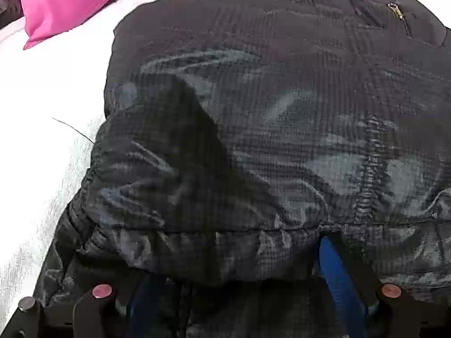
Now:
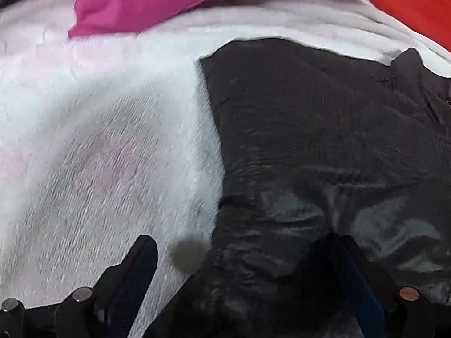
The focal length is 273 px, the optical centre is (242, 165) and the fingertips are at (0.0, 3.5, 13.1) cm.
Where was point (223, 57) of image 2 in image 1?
[127, 19]
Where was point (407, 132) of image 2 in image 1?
[303, 23]
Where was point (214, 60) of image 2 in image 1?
[121, 23]
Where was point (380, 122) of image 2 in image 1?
[264, 20]
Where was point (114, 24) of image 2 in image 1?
[50, 30]
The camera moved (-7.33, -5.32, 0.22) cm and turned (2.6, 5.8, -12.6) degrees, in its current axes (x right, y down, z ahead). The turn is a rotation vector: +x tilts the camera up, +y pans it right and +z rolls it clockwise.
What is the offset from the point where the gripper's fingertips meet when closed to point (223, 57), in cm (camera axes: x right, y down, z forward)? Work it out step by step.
In image 1: (127, 19)
Lens distortion: too large to triangulate
Depth ≈ 18.0 cm
Right of the camera ≈ -1.4 cm
Down from the camera ≈ -7.6 cm
Offset = (right, down, depth) - fingertips = (-1.4, -7.6, 18.0) - (0.0, 3.5, 13.1) = (-1.4, -11.1, 4.9) cm
Is that point where the fingertips would close? no
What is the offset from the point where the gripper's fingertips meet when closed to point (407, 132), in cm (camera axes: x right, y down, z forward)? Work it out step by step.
In image 1: (303, 23)
Lens distortion: too large to triangulate
Depth ≈ 16.5 cm
Right of the camera ≈ 11.5 cm
Down from the camera ≈ -2.3 cm
Offset = (right, down, depth) - fingertips = (11.5, -2.3, 16.5) - (0.0, 3.5, 13.1) = (11.5, -5.8, 3.4) cm
Is that point where the fingertips would close? no
